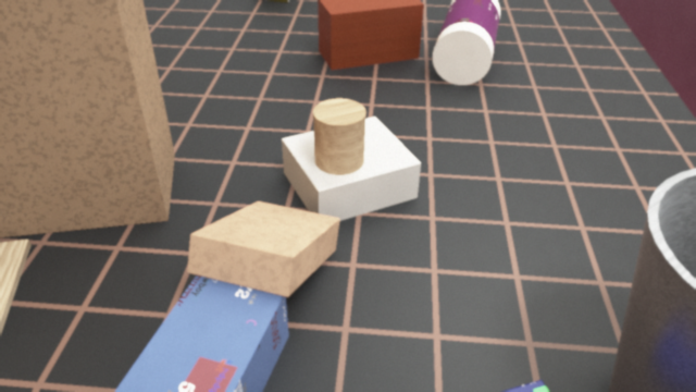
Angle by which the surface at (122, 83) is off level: 90 degrees
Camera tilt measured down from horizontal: 38 degrees
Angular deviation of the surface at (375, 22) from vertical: 0 degrees
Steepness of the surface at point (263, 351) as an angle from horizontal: 90 degrees
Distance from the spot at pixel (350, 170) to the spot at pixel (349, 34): 183 millimeters
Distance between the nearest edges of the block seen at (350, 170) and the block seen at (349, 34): 120 millimeters
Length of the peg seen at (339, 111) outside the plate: 32 millimeters
